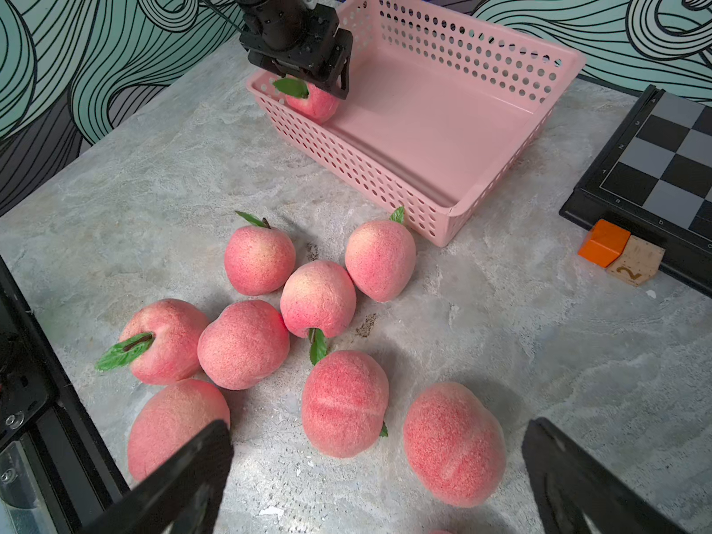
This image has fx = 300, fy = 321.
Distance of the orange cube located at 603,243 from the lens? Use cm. 28.3 centimeters.
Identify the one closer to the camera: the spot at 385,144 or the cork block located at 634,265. The cork block located at 634,265.
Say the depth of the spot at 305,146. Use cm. 42.4 centimeters.
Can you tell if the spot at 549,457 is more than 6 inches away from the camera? No.
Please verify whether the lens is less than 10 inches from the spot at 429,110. No.
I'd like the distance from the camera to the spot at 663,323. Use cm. 27.1 centimeters.
